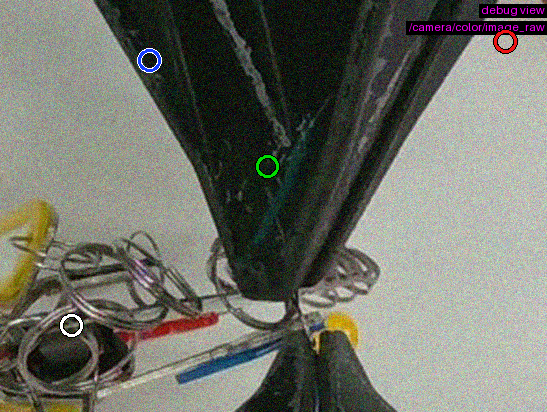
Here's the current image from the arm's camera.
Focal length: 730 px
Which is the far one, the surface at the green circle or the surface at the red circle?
I'd go with the surface at the red circle.
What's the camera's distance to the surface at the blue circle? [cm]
Around 13.1 cm.
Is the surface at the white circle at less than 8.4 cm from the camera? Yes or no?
No
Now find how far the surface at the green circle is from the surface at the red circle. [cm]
Somewhere around 41.2 cm.
